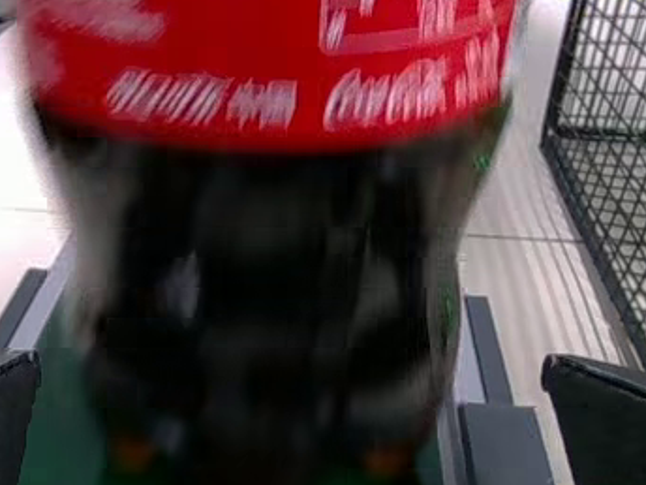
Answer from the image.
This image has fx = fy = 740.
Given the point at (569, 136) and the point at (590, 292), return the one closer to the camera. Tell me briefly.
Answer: The point at (590, 292), it seems.
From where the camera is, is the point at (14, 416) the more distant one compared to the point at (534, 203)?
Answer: no
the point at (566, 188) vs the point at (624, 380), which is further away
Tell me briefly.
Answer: Probably the point at (566, 188).
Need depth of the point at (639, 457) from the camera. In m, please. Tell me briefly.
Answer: I'd say 0.082 meters.
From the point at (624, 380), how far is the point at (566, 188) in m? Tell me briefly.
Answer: That's roughly 0.303 meters.
